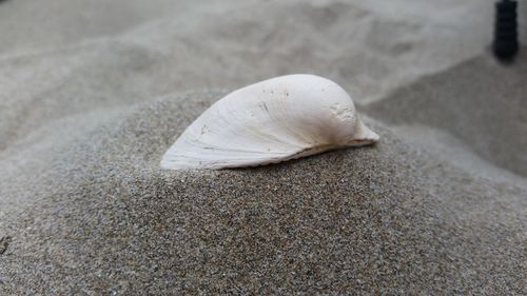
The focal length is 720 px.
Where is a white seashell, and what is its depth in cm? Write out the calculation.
Location: (271, 125)
Opposite edges: (166, 153), (353, 109)
Apparent span = √((353 - 166)² + (153 - 109)²) = 192 px
Actual span ≈ 4.5 cm
Depth = focal length · actual span / apparent span = 720 · 4.5 / 192 = 16.9 cm
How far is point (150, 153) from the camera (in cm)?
18.2
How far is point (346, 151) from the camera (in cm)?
17.4
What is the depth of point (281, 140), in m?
0.165
